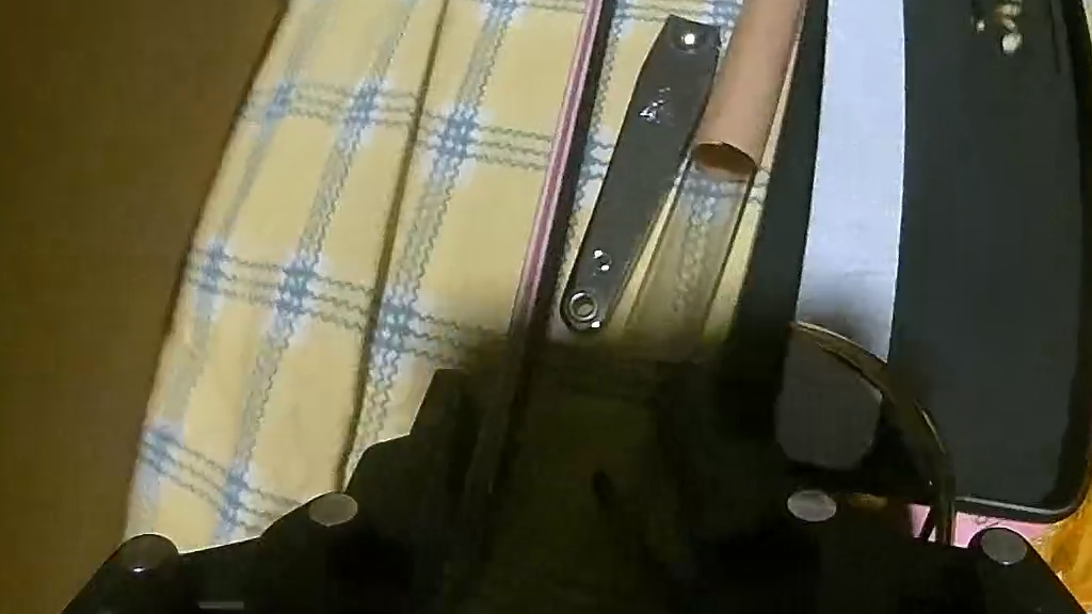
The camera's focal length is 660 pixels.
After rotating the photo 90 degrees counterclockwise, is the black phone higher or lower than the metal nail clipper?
higher
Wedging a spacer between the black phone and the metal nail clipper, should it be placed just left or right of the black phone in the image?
left
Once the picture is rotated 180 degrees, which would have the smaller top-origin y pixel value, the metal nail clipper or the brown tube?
the metal nail clipper
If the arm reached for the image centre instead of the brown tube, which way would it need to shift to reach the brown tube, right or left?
right
